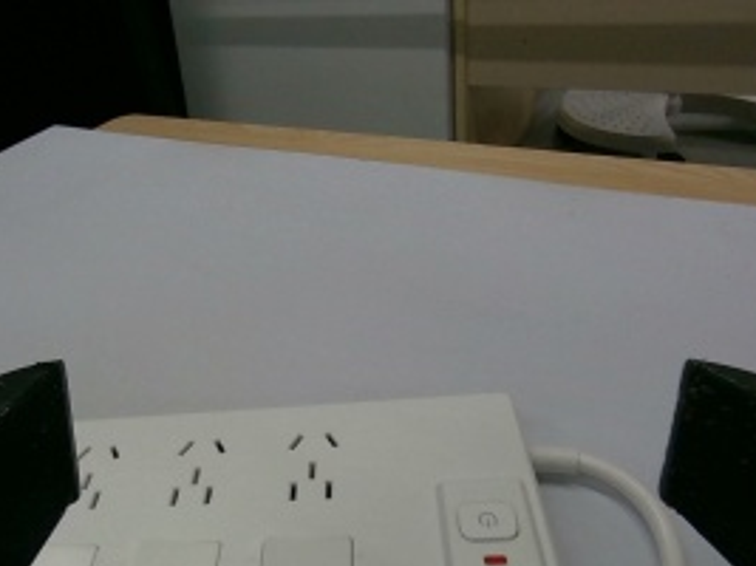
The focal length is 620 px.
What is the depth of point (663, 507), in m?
0.213
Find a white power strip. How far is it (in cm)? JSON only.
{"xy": [329, 524], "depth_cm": 20.5}
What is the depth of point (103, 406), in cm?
30.6
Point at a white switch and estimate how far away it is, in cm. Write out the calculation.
Location: (295, 558)
Opposite edges: (261, 558), (352, 558)
Size in the image = 352 - 261 = 91 px
Real size ≈ 2.9 cm
Distance = focal length · real size / size in the image = 620 · 2.9 / 91 = 19.8 cm
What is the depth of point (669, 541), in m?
0.202
